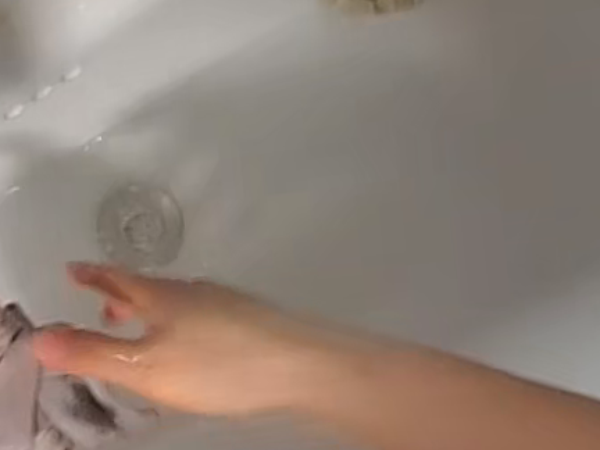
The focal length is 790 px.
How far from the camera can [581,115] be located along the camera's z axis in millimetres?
492

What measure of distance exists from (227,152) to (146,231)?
0.075 meters

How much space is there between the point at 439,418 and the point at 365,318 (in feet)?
0.775

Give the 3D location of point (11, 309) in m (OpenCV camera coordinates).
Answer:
(-0.141, 0.041, 0.366)

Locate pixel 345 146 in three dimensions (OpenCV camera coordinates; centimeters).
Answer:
(2.4, -4.9, 53.9)

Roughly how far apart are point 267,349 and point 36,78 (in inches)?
8.72

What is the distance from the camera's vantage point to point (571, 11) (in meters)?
0.484

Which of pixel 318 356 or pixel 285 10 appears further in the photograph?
pixel 285 10

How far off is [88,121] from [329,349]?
0.279m

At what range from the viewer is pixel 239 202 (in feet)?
1.777

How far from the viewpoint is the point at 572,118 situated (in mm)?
494

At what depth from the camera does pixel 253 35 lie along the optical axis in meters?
0.529

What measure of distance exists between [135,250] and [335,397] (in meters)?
0.257

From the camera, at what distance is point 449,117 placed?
1.717 ft

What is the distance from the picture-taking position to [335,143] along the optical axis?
1.770 ft

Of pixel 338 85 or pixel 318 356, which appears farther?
pixel 338 85

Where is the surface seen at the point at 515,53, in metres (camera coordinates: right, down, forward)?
(0.115, -0.095, 0.502)

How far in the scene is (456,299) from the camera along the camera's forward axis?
52.8 cm

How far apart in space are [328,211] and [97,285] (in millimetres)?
224

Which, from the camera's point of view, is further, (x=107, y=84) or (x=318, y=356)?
(x=107, y=84)

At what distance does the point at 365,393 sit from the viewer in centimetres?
30.6
